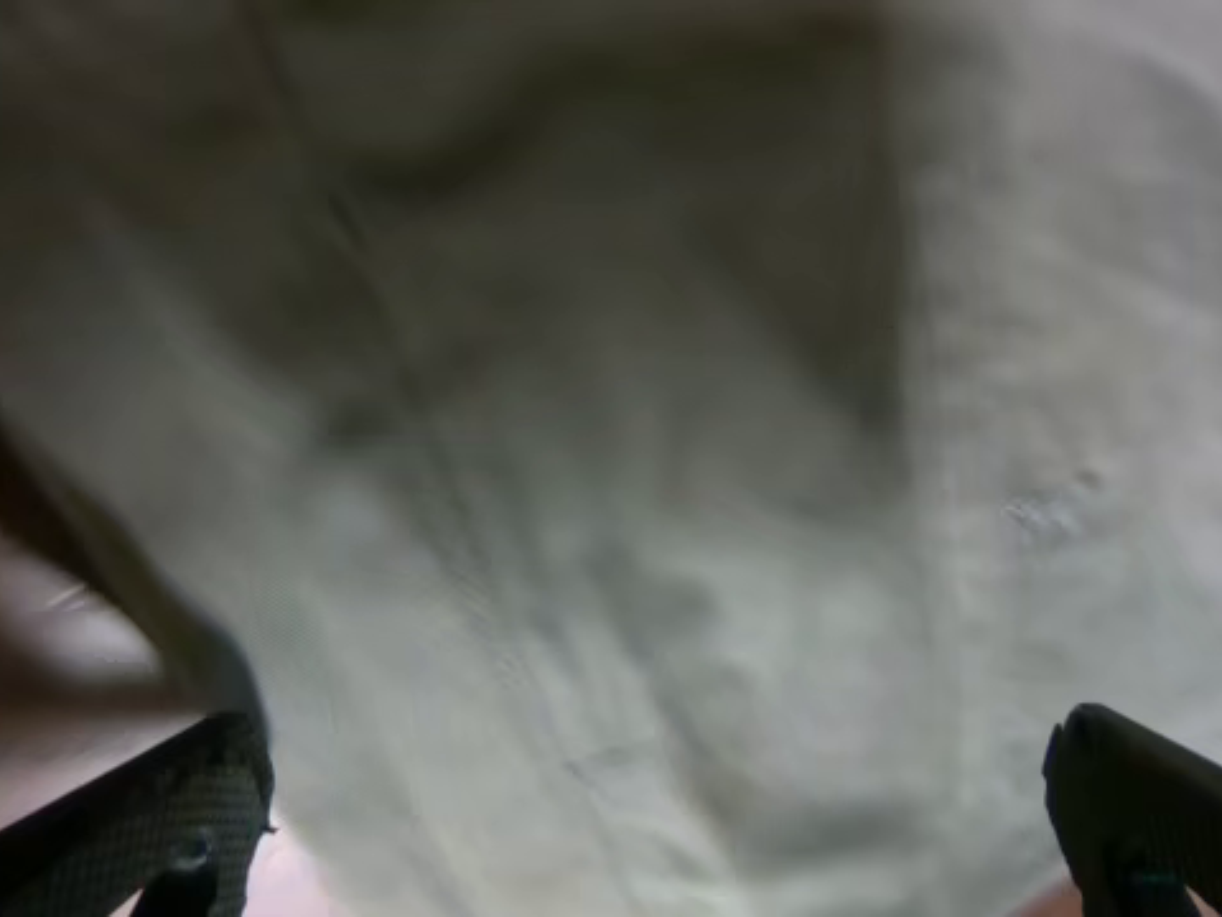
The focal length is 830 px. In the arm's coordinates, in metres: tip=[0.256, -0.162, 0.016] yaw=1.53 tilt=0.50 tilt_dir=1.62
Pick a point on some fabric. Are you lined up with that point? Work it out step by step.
Fabric: at (742, 393)
Going straight down, the gripper lands at: (563, 630)
Offset right in the picture ≈ 0.028 m
Offset up in the picture ≈ 0.031 m
Picture right, in the arm's axes = (cos(yaw), sin(yaw)) = (cos(1.53), sin(1.53)) = (0.041, 0.999)
Picture up, in the arm's axes = (-sin(yaw), cos(yaw)) = (-0.999, 0.041)
Move = offset right × picture right + offset up × picture up = 0.028 × (0.041, 0.999) + 0.031 × (-0.999, 0.041) = (-0.030, 0.029) m
Target = tip + move = (0.256, -0.162) + (-0.030, 0.029) = (0.226, -0.133) m
Length of the move = √((-0.030)² + 0.029²) = 0.042 m
Lined up (within 0.02 m)? 0.042 ≥ 0.02, so no
